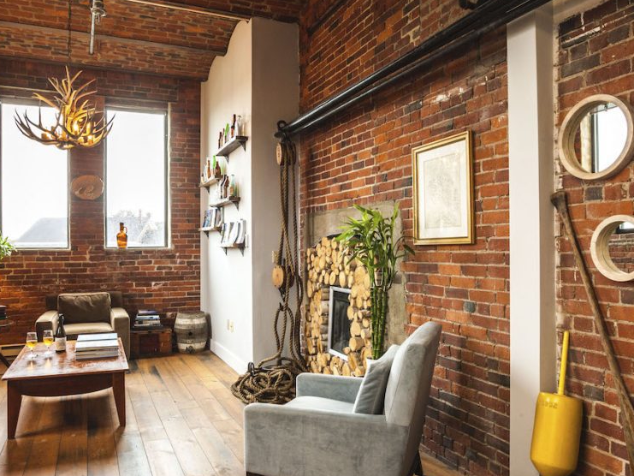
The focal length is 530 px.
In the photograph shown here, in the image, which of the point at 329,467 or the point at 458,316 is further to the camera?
the point at 458,316

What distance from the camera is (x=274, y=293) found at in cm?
504

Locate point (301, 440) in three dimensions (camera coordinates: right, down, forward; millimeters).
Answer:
(-72, 941, 2437)

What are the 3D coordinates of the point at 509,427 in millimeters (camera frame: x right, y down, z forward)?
(949, 935, 2610)

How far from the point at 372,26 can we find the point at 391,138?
0.92 meters

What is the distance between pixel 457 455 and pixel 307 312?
2066mm

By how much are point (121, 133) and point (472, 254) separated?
528cm

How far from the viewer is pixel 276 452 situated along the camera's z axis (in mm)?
2480

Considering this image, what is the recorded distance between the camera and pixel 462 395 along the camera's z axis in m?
2.96

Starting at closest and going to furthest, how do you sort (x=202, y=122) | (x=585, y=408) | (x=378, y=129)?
(x=585, y=408)
(x=378, y=129)
(x=202, y=122)

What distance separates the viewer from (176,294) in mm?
6838

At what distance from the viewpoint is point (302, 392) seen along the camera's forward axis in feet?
10.2

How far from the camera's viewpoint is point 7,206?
6.21 meters

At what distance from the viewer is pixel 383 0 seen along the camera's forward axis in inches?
148

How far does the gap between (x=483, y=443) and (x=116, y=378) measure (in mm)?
2520

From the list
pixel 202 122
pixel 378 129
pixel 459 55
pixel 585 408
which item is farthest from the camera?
pixel 202 122

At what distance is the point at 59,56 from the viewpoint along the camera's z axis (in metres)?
6.21

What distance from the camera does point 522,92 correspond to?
2.49m

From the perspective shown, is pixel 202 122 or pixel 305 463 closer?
pixel 305 463

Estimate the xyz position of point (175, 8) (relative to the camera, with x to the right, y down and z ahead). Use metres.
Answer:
(-1.32, -2.14, 4.95)

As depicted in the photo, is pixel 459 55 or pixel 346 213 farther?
pixel 346 213

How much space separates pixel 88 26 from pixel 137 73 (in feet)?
3.85

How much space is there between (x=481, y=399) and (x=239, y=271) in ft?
10.3
